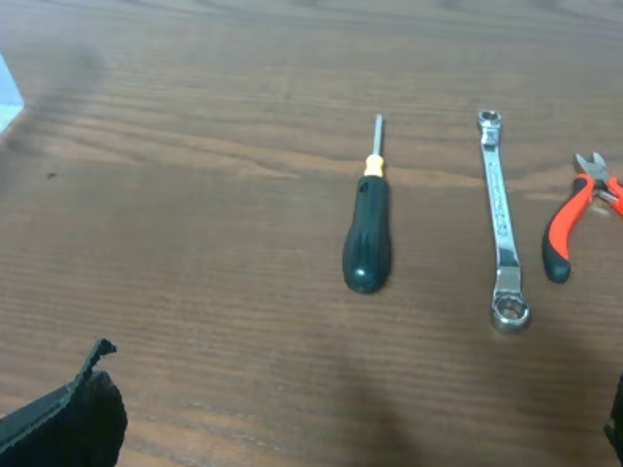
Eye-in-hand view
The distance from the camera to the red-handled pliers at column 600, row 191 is two hundred eighty-nine millimetres.
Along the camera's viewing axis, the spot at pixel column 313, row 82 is three hundred ninety-five millimetres out.
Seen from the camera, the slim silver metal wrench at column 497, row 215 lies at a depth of two hundred eighty-four millimetres.
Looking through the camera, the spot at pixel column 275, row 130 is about three hundred fifty-nine millimetres away.
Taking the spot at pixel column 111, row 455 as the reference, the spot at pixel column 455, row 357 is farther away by one hundred thirty-eight millimetres.
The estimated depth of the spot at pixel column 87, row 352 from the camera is two hundred fifty-seven millimetres.
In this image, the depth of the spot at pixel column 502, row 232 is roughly two hundred seventy-four millimetres.
